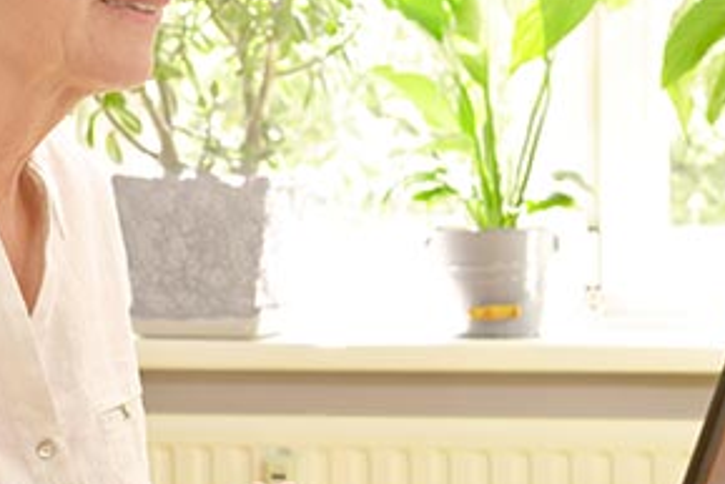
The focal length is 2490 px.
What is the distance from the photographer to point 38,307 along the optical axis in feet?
5.62

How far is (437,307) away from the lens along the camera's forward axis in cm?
358

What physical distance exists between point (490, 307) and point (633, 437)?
0.27 meters

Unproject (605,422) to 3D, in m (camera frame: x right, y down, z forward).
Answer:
(0.31, 0.23, 3.23)

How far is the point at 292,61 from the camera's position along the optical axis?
343 centimetres

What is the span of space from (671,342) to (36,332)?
5.92ft

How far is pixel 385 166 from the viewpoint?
363 cm

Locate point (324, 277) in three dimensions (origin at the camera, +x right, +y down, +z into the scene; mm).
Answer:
(-55, 51, 3645)

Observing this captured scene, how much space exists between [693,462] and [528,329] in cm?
223

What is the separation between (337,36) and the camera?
135 inches

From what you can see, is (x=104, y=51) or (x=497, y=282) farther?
(x=497, y=282)

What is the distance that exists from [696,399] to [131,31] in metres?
1.75

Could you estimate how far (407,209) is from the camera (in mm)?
3638

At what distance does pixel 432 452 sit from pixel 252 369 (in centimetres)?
28

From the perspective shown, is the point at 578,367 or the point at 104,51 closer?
the point at 104,51

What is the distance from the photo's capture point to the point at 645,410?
3322mm

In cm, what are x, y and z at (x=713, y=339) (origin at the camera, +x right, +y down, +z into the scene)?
(48, 13, 342)

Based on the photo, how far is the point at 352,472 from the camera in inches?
129

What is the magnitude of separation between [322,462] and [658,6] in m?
0.83

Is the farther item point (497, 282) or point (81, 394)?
point (497, 282)

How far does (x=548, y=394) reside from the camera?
11.0 feet
